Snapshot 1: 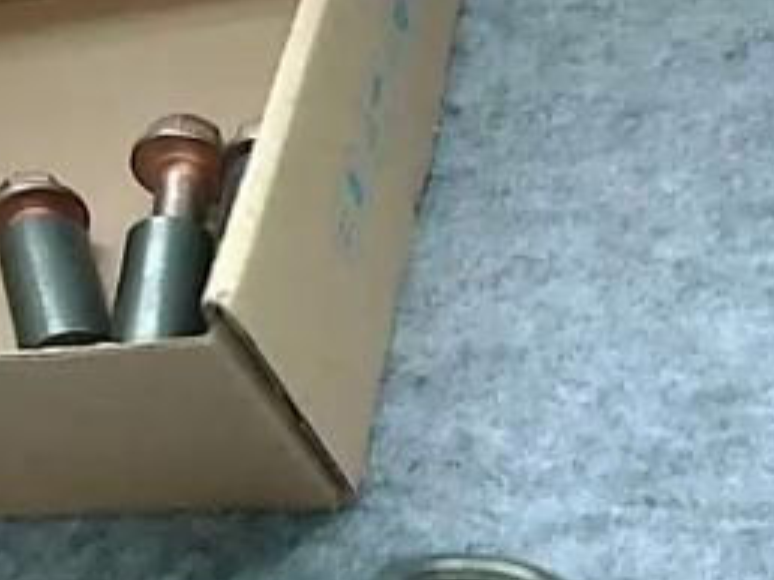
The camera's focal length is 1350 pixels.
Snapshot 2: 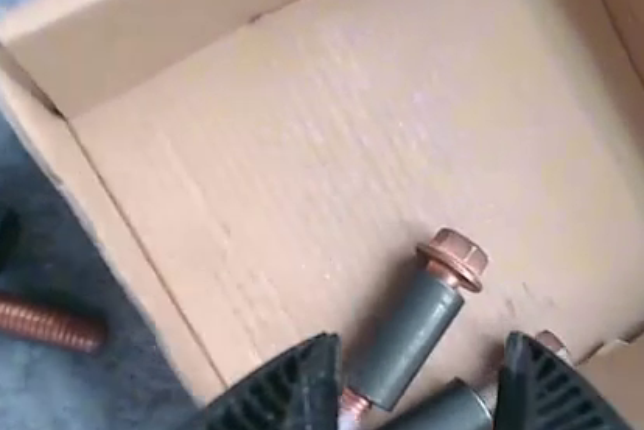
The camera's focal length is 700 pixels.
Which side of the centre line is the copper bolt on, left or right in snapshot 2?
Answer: right
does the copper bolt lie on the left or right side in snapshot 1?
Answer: left
